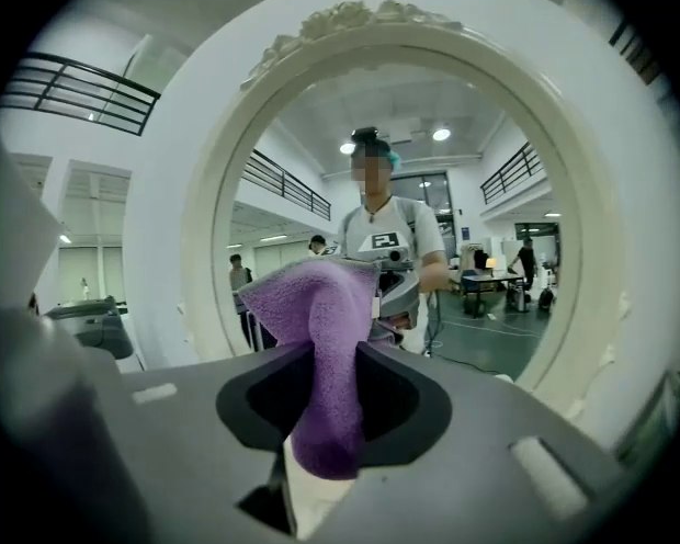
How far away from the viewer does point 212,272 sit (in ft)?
0.716

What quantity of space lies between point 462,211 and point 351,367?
6673mm

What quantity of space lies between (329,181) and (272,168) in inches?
117.46

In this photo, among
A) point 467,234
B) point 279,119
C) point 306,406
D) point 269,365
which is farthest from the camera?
point 467,234

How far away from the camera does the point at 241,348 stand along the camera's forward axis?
9.28 inches

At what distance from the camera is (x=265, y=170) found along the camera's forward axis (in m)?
3.195

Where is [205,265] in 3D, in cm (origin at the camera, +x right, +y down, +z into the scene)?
(-20.2, -0.7, 21.0)

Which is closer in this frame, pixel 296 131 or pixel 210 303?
pixel 210 303

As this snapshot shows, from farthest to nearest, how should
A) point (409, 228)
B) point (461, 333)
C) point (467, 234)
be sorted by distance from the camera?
point (467, 234), point (461, 333), point (409, 228)

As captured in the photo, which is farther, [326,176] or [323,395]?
[326,176]

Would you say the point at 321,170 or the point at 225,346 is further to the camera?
the point at 321,170

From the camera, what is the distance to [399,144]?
13.931 feet

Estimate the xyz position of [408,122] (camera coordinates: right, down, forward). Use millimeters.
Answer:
(1936, -4149, 3431)

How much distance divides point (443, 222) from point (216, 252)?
648.9 cm

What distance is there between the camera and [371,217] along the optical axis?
613 millimetres

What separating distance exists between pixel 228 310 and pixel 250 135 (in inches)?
10.93

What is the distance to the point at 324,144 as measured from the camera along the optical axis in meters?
4.201

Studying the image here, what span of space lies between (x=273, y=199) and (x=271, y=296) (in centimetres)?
397.4

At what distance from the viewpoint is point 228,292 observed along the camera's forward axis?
0.790 feet

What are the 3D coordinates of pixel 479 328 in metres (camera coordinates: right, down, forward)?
(2.377, 0.988, 2.285)

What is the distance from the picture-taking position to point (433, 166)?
4778 mm

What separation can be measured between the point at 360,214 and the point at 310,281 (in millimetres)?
598

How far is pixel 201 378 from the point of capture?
48 millimetres
